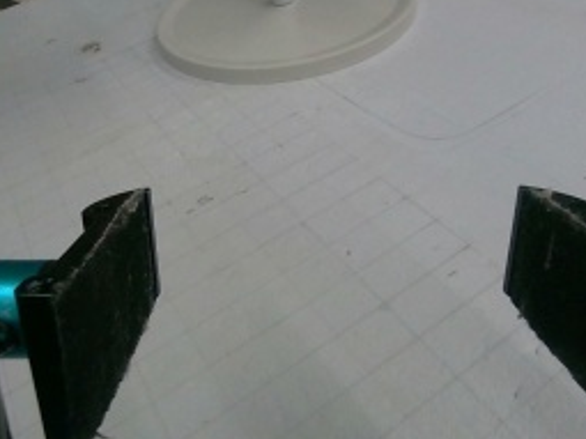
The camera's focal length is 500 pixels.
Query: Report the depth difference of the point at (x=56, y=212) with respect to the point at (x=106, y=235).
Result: approximately 18.8 cm
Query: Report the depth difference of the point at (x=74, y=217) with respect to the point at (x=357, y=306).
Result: approximately 6.2 cm
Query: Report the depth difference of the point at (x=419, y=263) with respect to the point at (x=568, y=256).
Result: approximately 12.7 cm
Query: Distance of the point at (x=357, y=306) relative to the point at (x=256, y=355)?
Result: approximately 4.4 cm
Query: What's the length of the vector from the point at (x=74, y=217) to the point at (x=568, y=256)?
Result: approximately 24.1 cm
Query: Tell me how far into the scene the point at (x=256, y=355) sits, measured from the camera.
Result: approximately 19.3 cm
